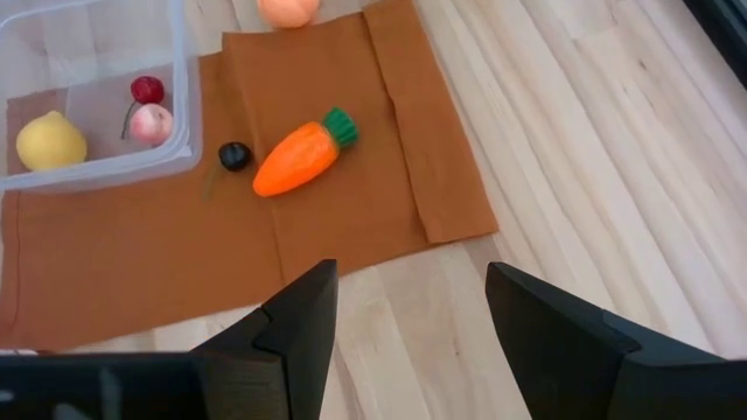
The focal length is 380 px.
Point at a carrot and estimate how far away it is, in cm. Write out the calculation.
Position in the image: (307, 152)
Edge pixels: (254, 187), (353, 121)
Span in pixels = sqrt((353 - 254)^2 + (187 - 121)^2) = 119 px
Real span: about 9.3 cm
Distance from the camera = focal length * real span / span in pixels = 380 * 9.3 / 119 = 29.7 cm
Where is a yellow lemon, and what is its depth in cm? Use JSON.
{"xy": [50, 141], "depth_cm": 28.6}
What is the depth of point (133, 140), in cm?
33.2
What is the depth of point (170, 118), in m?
0.320
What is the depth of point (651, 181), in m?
0.303
